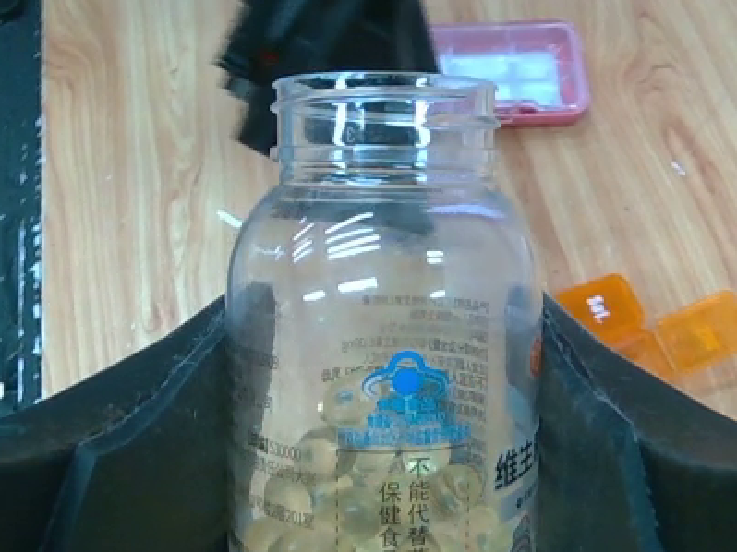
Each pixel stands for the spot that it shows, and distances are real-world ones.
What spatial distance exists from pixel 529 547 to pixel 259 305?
0.055 m

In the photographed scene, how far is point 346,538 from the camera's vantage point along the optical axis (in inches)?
3.85

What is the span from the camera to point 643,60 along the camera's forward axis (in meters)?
0.415

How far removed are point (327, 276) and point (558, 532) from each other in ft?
0.160

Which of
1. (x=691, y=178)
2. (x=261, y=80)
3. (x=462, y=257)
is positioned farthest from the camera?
(x=691, y=178)

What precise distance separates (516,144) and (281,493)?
0.332 meters

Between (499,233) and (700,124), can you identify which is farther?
(700,124)

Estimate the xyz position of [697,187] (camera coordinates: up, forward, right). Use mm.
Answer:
(49, 381, 182)

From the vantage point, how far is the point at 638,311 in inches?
13.20

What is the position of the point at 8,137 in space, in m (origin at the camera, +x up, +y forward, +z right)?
(0.082, 0.429, -0.211)

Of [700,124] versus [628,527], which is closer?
[628,527]

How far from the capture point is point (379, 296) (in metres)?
0.095

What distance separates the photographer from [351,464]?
0.096 m

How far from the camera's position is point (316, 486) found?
0.098 m

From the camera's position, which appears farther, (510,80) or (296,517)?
(510,80)

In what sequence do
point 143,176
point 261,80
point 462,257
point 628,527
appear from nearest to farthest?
point 628,527 → point 462,257 → point 261,80 → point 143,176

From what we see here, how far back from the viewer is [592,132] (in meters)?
0.400

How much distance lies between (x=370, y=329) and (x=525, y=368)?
25 mm

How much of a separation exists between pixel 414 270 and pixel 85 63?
41.6 cm

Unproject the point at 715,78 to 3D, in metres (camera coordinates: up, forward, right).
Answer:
(0.118, 0.406, 0.208)

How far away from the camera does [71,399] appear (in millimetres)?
92

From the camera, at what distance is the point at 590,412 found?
0.277 feet

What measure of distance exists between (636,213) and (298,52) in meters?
0.229
